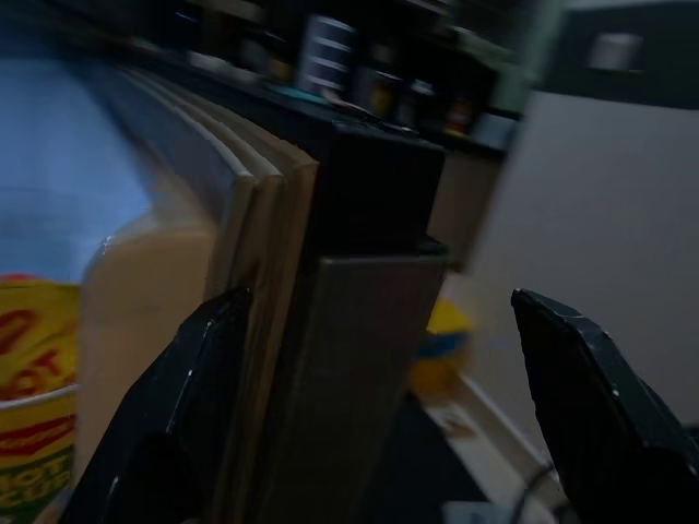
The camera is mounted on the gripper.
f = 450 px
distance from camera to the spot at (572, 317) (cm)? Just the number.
8.8
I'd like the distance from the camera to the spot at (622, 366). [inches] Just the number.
3.0
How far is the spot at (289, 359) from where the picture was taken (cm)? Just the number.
11.9
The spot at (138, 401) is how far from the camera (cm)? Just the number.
6.9
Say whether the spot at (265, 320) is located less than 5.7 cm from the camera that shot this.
nope
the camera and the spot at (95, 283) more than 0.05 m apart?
yep
